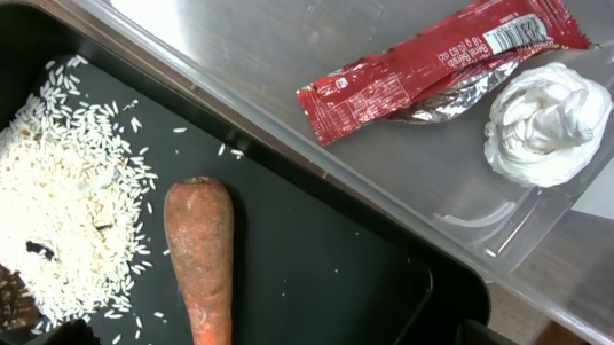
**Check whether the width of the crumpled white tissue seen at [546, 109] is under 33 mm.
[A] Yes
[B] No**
B

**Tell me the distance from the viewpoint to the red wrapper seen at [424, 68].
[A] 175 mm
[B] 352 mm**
A

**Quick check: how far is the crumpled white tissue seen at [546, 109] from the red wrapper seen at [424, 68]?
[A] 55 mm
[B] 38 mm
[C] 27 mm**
A

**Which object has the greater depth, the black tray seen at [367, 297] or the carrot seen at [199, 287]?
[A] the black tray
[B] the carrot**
A

